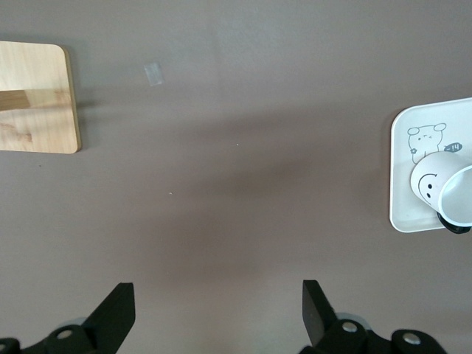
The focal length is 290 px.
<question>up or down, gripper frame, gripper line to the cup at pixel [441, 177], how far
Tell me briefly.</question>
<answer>Looks like 45 millimetres up.</answer>
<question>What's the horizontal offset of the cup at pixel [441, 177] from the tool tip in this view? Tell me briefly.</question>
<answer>Should be 296 millimetres right.</answer>
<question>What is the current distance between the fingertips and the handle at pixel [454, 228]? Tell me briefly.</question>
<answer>447 millimetres away.</answer>
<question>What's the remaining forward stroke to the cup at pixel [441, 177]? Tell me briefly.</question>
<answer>Roughly 240 millimetres.</answer>
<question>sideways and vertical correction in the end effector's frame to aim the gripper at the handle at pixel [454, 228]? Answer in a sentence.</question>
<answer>Move the gripper 348 millimetres right and 39 millimetres down.</answer>
